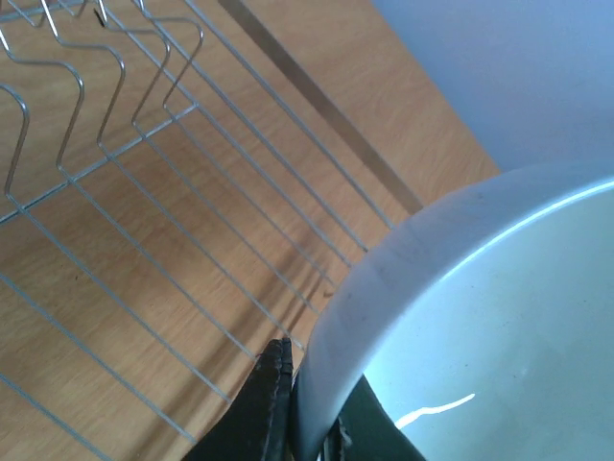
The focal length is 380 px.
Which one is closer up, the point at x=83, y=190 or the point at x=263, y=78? the point at x=83, y=190
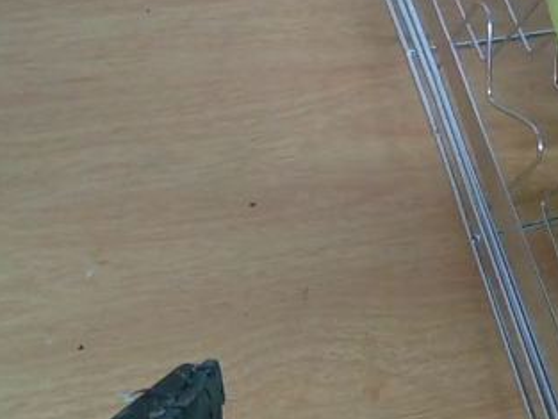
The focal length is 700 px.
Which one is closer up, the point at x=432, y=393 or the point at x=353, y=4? the point at x=432, y=393
